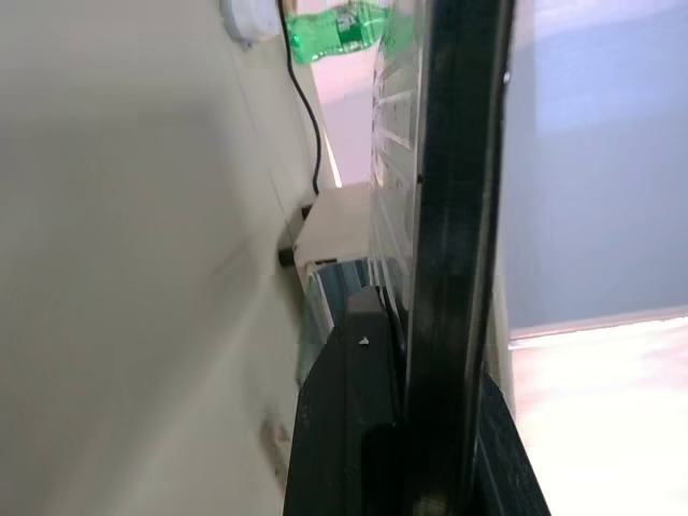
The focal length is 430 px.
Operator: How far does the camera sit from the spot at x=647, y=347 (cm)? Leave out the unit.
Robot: 95.4
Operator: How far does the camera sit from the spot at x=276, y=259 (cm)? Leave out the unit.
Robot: 38.2
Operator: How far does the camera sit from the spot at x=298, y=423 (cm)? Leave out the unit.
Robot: 6.5
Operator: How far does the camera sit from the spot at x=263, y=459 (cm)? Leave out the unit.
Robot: 27.9
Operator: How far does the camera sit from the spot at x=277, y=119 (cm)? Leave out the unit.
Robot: 45.0
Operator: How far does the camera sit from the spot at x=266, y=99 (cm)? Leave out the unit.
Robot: 42.0
